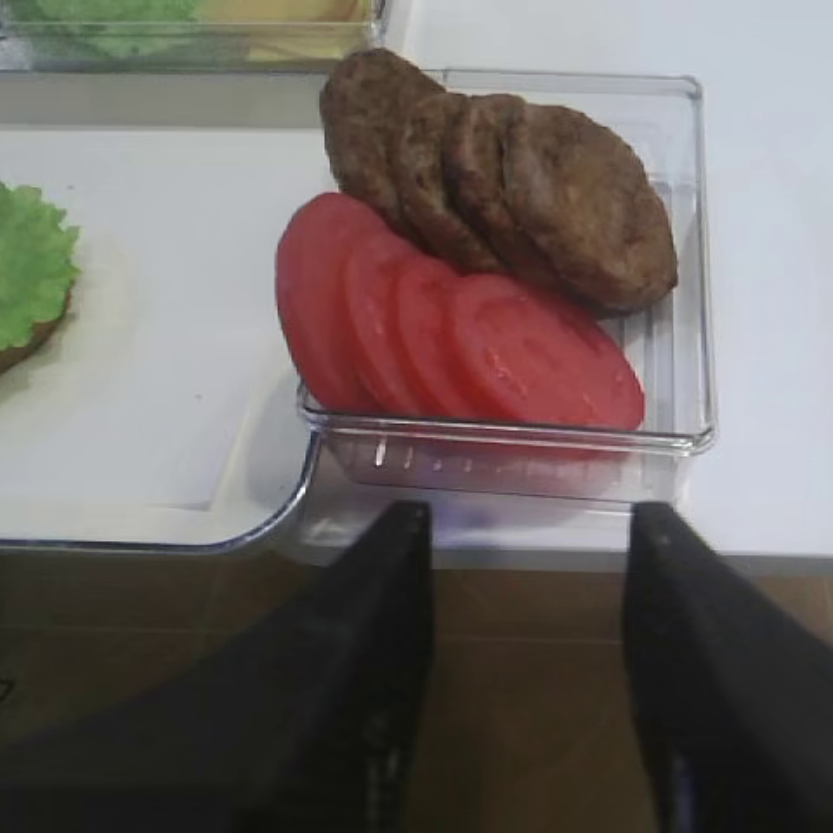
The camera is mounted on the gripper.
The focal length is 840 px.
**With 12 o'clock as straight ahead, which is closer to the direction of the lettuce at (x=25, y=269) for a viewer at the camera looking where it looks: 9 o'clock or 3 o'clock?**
9 o'clock

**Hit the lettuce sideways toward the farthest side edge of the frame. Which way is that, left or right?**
right

